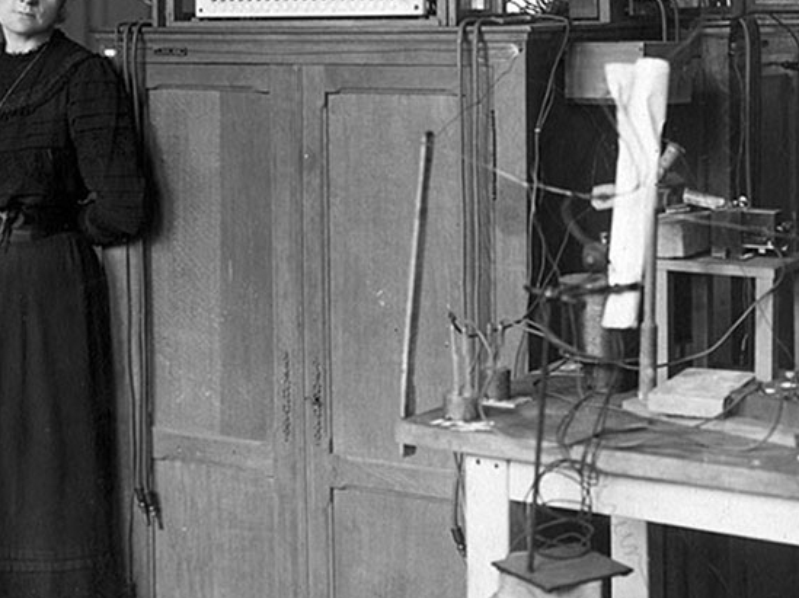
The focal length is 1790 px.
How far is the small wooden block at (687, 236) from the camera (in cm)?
356.2
